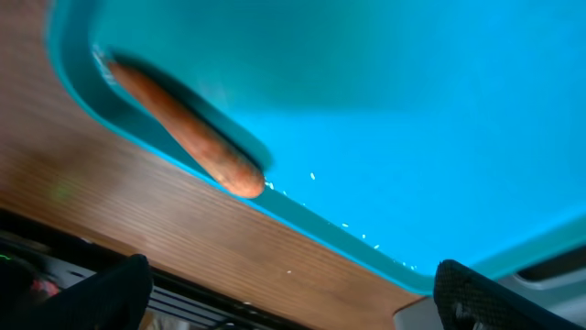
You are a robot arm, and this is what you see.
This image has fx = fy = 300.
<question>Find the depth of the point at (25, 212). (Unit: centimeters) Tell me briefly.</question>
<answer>Along the camera's viewing axis, the point at (25, 212) is 26.9 centimeters out.</answer>
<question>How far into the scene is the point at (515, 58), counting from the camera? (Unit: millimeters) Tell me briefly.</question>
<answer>The range from the camera to the point at (515, 58) is 173 millimeters.</answer>
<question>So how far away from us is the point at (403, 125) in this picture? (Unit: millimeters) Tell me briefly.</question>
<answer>Relative to the camera, the point at (403, 125) sits at a depth of 203 millimeters.</answer>
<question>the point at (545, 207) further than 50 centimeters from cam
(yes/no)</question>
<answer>No</answer>
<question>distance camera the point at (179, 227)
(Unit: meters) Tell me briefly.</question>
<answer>In camera coordinates, the point at (179, 227) has a depth of 0.282 meters.</answer>
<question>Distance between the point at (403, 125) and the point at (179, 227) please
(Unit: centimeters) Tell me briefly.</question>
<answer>The distance separating the point at (403, 125) and the point at (179, 227) is roughly 21.8 centimeters.</answer>
